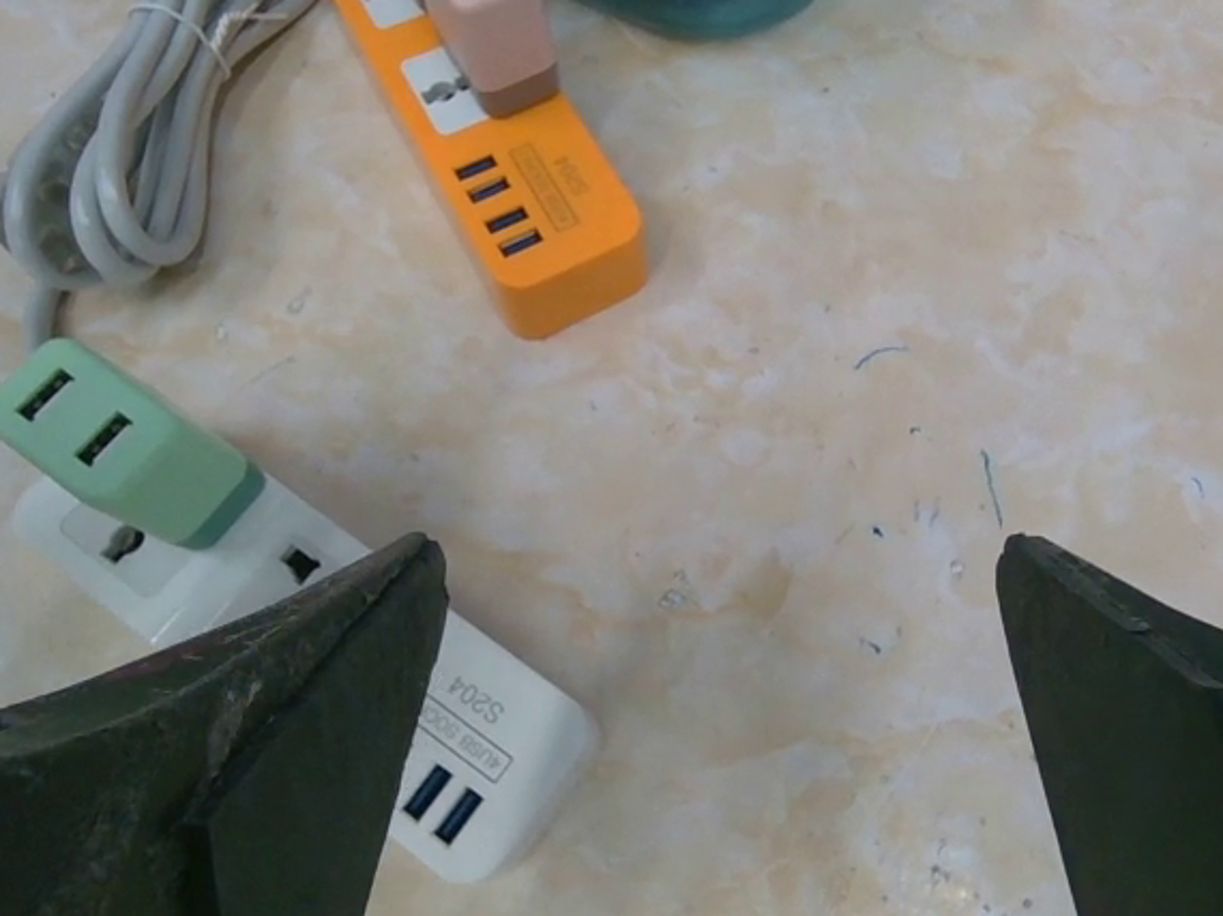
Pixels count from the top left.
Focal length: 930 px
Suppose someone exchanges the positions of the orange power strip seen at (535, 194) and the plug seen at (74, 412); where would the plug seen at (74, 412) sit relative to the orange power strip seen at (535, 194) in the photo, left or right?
Right.
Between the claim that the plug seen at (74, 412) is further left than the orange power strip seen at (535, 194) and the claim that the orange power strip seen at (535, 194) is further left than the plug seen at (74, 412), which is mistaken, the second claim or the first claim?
The second claim.
